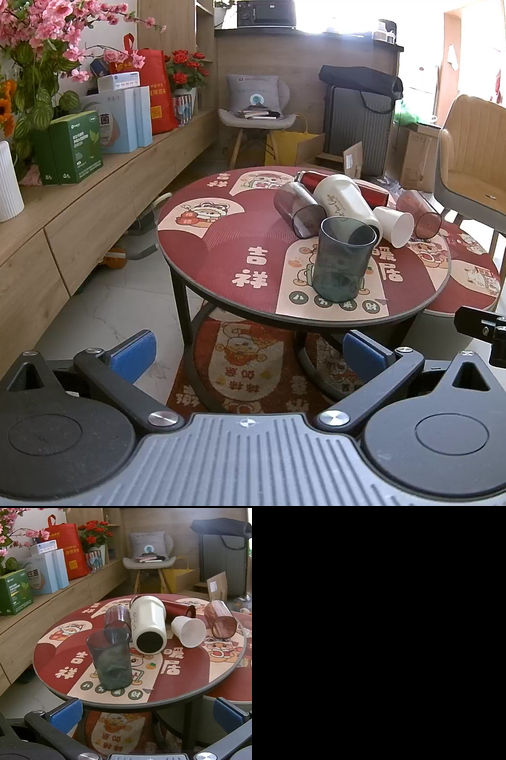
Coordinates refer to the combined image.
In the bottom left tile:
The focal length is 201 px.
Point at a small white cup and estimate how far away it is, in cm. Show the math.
Position in the image: (189, 631)
Edges: (184, 646), (190, 618)
Size in pixels = sqrt((190 - 184)^2 + (646 - 618)^2) = 29 px
Actual size: about 6.0 cm
Depth = focal length * actual size / size in pixels = 201 * 6.0 / 29 = 41.6 cm
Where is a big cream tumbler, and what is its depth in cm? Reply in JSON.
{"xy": [148, 624], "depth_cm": 37.8}
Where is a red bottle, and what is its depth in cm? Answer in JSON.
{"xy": [179, 609], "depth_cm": 46.9}
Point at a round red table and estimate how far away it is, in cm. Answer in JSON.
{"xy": [184, 679], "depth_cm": 34.2}
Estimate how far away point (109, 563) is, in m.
1.642
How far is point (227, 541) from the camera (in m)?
1.458
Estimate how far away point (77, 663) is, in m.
0.405
